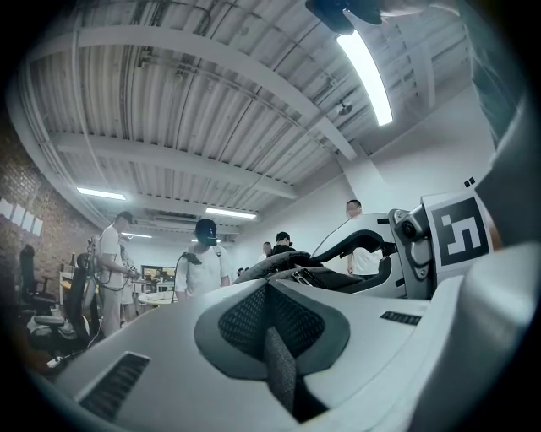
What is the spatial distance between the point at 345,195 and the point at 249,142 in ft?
7.030

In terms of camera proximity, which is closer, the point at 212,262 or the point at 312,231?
the point at 212,262

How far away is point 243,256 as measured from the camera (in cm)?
506.5

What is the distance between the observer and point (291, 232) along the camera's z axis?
3.420m

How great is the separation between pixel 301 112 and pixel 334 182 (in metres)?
1.850

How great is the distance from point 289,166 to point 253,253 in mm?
3311

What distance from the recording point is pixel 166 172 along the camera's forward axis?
210.3 cm

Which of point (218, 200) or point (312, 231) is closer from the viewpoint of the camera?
point (312, 231)

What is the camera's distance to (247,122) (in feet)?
5.279

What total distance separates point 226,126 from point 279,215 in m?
2.766

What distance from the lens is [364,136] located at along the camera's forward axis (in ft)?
6.497

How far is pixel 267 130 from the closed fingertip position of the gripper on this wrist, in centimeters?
215.8

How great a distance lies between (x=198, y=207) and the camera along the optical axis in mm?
3360

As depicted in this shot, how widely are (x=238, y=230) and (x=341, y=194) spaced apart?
167.07 inches

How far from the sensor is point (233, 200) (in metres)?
3.568

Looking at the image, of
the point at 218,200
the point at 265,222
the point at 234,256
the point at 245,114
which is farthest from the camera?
the point at 234,256

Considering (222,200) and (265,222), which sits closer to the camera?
(222,200)

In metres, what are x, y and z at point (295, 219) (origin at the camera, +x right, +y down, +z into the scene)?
(0.702, 0.159, 3.376)

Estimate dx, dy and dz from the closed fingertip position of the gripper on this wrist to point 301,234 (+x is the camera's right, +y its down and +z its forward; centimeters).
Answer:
(81.0, 46.5, 306.7)

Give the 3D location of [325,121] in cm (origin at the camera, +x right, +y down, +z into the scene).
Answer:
(71.7, -118.8, 135.8)

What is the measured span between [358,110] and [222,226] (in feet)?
17.698

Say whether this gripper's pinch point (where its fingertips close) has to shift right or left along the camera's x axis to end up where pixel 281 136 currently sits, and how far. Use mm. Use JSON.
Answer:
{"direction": "right", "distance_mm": 185}

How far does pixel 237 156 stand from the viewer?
2.165m

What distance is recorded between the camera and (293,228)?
3384 mm

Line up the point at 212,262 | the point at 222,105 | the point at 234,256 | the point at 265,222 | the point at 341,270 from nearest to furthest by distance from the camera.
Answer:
the point at 212,262 < the point at 222,105 < the point at 341,270 < the point at 265,222 < the point at 234,256

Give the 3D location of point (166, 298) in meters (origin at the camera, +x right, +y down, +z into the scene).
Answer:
(-1.624, 1.346, 1.482)

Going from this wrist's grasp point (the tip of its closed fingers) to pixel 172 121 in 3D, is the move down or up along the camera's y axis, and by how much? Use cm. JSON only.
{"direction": "up", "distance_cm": 133.7}
